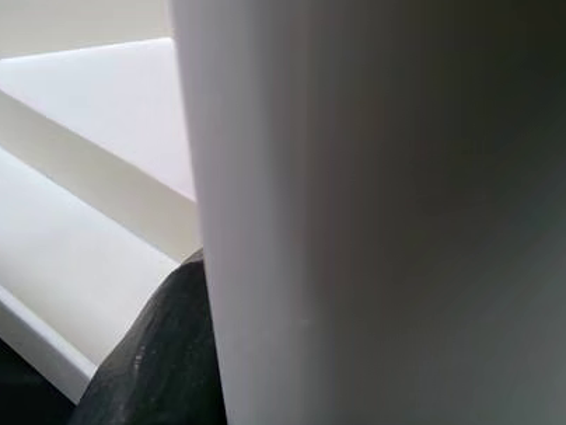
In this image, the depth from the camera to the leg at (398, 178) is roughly 51 millimeters.
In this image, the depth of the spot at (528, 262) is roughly 54 millimeters.
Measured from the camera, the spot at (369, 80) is 48 millimeters away.
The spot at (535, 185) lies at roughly 50 millimeters from the camera.
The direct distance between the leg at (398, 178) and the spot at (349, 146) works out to 5 millimeters.
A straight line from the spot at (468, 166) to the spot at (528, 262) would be 13 millimeters long.
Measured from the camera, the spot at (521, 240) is 53 millimeters away.
